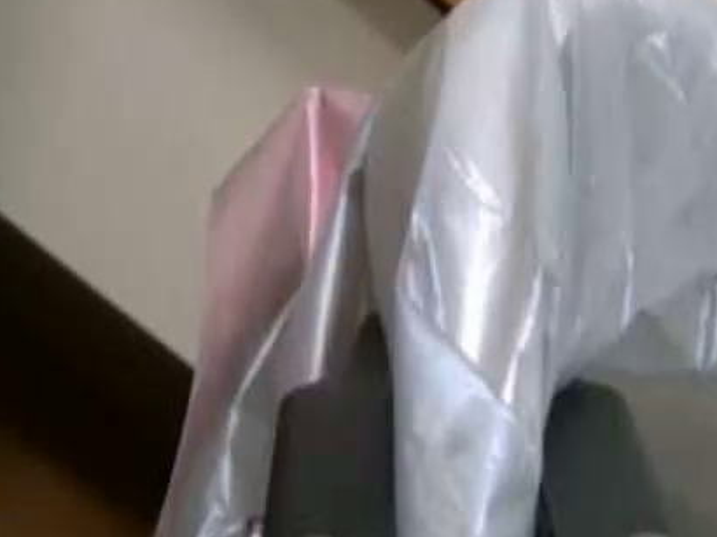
Given point 133,487 and point 170,4, return the one farther from the camera.
(a) point 170,4
(b) point 133,487
(b) point 133,487
How far away from the viewer does point 548,137 sit?
(a) 0.29 m
(b) 0.03 m
(c) 0.06 m
(d) 0.14 m
(d) 0.14 m
Which is the far one, point 282,16 or point 663,244?
(a) point 282,16
(b) point 663,244
(a) point 282,16
quick check: point 49,133 or point 675,271 closer to cam?
(a) point 49,133
(b) point 675,271
(b) point 675,271
How far is point 663,244 located from point 548,137?
(a) 0.03 m
(b) 0.05 m
(a) 0.03 m
Not the pixel distance, the real one: how far is point 282,16 from point 170,4?
(a) 0.04 m
(b) 0.09 m
(a) 0.04 m
